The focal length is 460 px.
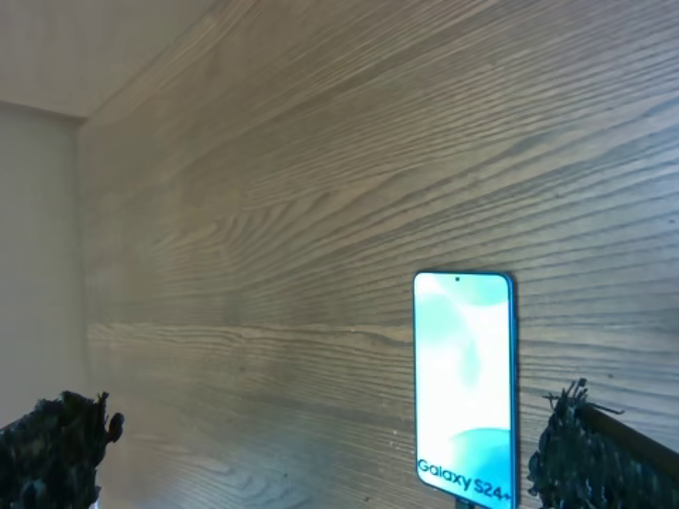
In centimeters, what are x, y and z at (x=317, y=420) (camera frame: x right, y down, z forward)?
(-2.1, 15.5, 42.8)

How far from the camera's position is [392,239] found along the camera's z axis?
365 mm

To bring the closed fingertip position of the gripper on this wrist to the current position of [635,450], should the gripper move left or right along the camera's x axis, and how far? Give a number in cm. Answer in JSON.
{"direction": "right", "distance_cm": 4.8}

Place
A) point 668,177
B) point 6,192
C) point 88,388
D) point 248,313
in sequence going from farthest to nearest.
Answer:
1. point 88,388
2. point 6,192
3. point 248,313
4. point 668,177

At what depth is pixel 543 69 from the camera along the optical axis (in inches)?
11.20

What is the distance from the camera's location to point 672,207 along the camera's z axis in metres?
0.24

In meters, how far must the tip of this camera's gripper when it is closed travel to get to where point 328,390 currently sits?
0.33

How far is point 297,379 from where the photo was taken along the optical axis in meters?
0.45

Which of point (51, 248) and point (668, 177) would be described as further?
point (51, 248)

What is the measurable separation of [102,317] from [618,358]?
78.8cm

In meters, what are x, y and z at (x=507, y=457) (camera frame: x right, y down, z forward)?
(0.108, 0.131, 0.297)

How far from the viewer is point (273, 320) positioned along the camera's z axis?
0.47 metres

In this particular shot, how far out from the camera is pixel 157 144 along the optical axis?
63.7cm

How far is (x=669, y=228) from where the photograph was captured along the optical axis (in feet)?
0.80

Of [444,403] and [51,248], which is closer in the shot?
[444,403]

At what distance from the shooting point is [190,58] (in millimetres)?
574

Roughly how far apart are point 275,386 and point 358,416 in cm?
11.2

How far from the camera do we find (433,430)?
33.6 centimetres

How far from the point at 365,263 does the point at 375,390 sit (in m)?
0.11

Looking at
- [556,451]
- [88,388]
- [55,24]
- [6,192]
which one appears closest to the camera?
[556,451]

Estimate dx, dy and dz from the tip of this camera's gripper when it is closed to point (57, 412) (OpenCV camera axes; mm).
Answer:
(-47, -7, -16)

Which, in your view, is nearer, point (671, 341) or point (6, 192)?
point (671, 341)

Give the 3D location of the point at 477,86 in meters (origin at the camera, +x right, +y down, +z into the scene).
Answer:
(0.094, -0.114, 0.314)

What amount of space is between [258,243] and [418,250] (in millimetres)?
198

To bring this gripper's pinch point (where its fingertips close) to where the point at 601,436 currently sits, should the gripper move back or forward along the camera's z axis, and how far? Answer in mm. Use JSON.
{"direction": "back", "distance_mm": 17}

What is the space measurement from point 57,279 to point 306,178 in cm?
65.4

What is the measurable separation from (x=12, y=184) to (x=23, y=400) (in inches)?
15.08
